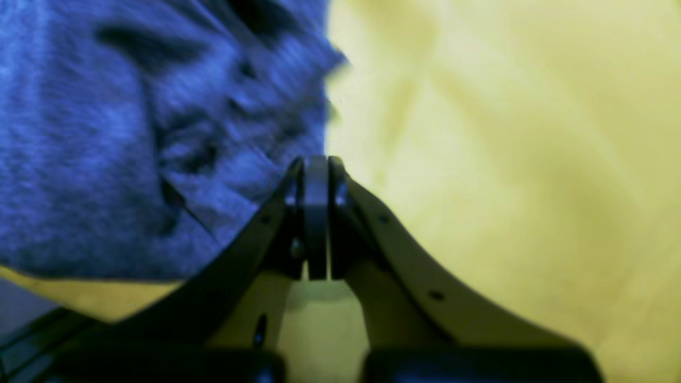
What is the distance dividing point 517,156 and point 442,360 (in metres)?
0.143

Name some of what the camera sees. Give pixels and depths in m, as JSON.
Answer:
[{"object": "shirt", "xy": [133, 149], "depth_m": 0.143}]

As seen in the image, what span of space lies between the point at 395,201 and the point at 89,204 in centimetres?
15.3

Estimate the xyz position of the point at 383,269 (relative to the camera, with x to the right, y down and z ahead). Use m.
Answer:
(0.010, 0.019, 0.072)

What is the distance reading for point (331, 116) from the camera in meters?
0.152

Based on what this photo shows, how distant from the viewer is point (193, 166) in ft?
0.471

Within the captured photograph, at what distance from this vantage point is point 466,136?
0.493 feet

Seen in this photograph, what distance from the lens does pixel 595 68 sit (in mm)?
143

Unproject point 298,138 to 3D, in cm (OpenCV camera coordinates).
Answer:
(-2.2, -2.7, 14.9)

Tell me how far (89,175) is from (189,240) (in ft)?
0.185

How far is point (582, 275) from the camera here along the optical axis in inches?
6.07

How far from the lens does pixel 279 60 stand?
14.6 cm

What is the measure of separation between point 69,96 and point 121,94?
24 mm

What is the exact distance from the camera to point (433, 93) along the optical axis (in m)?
0.149

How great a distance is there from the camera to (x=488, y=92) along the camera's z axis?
0.482 ft
